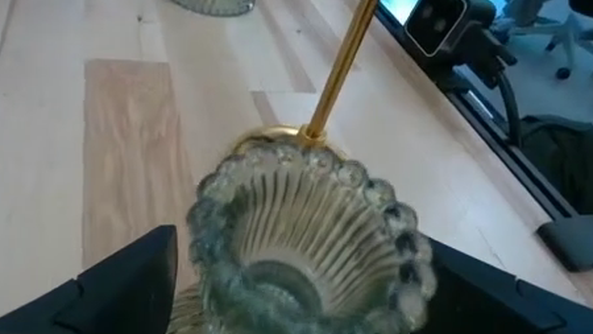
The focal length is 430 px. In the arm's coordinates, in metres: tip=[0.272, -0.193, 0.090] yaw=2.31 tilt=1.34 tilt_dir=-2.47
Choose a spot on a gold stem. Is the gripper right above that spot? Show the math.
Gold stem: at (360, 28)
Going straight down, the gripper lands at: (283, 248)
Offset right in the image ≈ 0.021 m
Offset up in the image ≈ 0.073 m
Image right, in the arm's axes = (cos(yaw), sin(yaw)) = (cos(2.31), sin(2.31)) = (-0.674, 0.739)
Image up, in the arm's axes = (-sin(yaw), cos(yaw)) = (-0.739, -0.674)
Move = offset right × image right + offset up × image up = 0.021 × (-0.674, 0.739) + 0.073 × (-0.739, -0.674) = (-0.068, -0.034) m
Goal = tip + move = (0.272, -0.193) + (-0.068, -0.034) = (0.204, -0.227) m
Distance to move = √((-0.068)² + (-0.034)²) = 0.076 m
Lined up (within 0.02 m)? 0.076 ≥ 0.02, so no
